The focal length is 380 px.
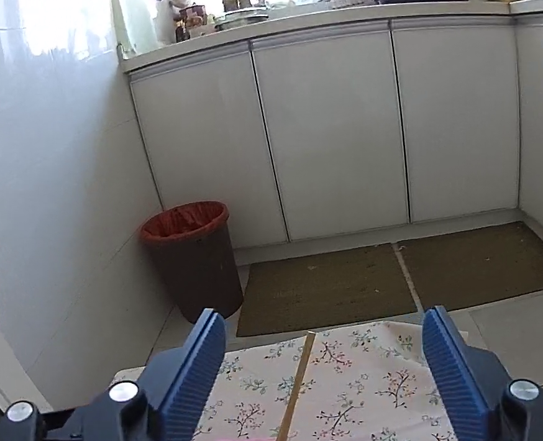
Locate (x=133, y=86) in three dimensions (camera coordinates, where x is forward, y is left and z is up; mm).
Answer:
(1096, 440, 412)

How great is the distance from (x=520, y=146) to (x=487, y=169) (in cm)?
14.5

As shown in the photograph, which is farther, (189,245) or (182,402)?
(189,245)

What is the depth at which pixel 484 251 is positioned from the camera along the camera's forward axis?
1.083 metres

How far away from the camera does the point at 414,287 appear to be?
102.5 cm

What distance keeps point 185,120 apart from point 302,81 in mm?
372

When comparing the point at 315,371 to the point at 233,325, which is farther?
the point at 233,325

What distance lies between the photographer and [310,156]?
3.732 feet

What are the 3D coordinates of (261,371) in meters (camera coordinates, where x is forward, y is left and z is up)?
(0.521, 0.019, -0.215)

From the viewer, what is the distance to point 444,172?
111.2 centimetres

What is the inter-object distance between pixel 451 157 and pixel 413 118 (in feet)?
0.596

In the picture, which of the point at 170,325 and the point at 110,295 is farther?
the point at 170,325

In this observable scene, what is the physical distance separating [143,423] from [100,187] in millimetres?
951

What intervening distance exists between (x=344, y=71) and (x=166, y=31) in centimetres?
80.8

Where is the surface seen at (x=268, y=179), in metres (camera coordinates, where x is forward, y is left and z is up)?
(1.183, 0.011, 0.125)

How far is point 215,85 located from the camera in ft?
3.519

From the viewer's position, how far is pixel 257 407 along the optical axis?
467mm

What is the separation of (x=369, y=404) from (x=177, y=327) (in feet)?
2.604

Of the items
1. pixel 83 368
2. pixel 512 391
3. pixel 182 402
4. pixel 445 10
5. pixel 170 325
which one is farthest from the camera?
pixel 170 325

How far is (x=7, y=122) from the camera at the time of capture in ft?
1.963

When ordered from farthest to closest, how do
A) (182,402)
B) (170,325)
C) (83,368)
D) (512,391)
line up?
(170,325) → (83,368) → (182,402) → (512,391)

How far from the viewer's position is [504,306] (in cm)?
84.9

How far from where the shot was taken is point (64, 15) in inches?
29.92
